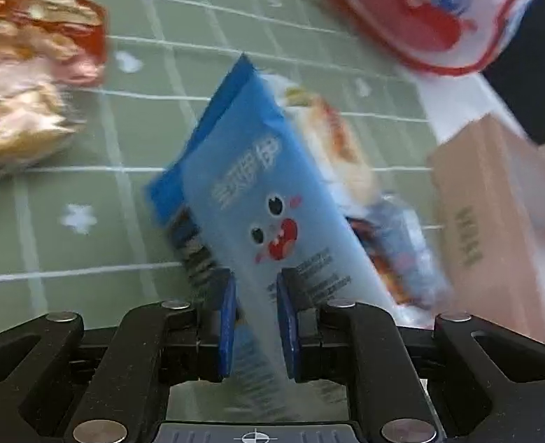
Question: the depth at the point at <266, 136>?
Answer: It's about 17.1 centimeters away.

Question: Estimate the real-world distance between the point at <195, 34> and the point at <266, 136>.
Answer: The distance is about 18.8 centimeters.

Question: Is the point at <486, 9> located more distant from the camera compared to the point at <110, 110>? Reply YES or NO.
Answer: YES

